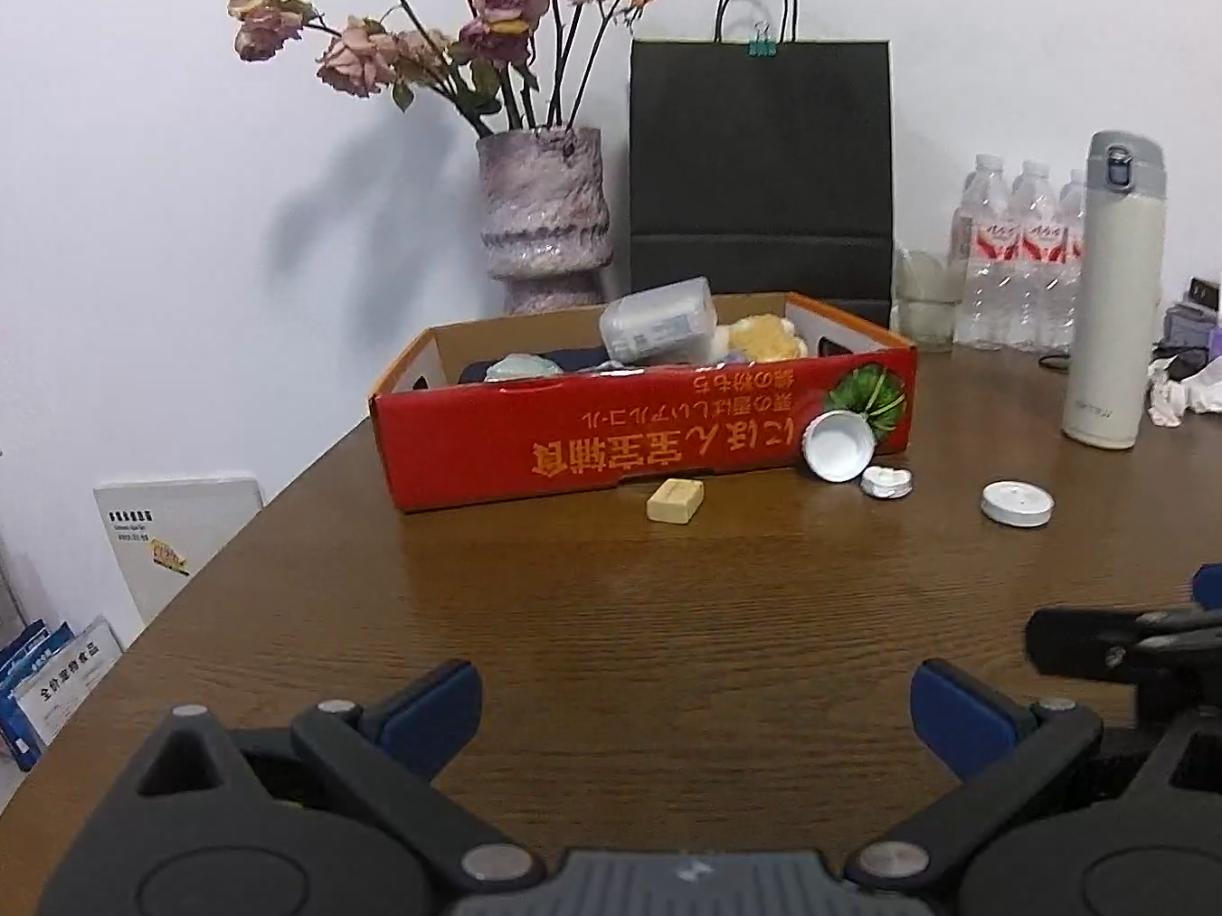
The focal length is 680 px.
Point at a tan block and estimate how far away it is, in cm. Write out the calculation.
Pixel: (675, 500)
Edges: (646, 501), (702, 501)
Size in pixels = 702 - 646 = 56 px
Physical size: about 3.0 cm
Distance from the camera = focal length * physical size / size in pixels = 680 * 3.0 / 56 = 36.4 cm
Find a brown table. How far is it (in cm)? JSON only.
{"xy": [709, 599], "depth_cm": 28.8}
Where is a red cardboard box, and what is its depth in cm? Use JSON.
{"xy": [619, 446], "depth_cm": 37.6}
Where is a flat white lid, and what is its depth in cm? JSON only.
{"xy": [1017, 502], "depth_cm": 34.1}
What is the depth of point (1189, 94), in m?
0.588
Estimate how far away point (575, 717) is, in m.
0.224
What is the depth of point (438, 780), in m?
0.194
